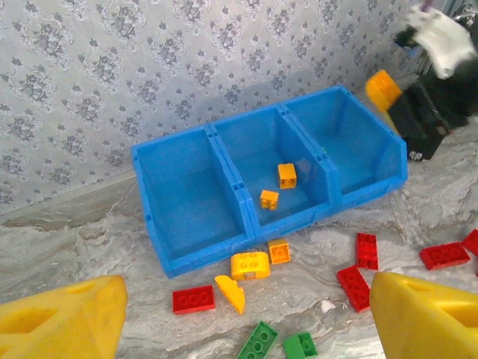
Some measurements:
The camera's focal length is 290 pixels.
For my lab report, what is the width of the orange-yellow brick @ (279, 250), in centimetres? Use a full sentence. To fit around the orange-yellow brick @ (279, 250), the fingers should spread 3.5 centimetres.
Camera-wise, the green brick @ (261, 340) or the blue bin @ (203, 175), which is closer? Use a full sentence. Of the blue bin @ (203, 175) and the green brick @ (261, 340), the one nearer the lens is the green brick.
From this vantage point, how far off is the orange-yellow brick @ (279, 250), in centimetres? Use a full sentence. The range from the camera to the orange-yellow brick @ (279, 250) is 49.6 centimetres.
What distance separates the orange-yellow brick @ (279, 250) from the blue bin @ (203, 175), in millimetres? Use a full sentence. The orange-yellow brick @ (279, 250) and the blue bin @ (203, 175) sit about 239 millimetres from each other.
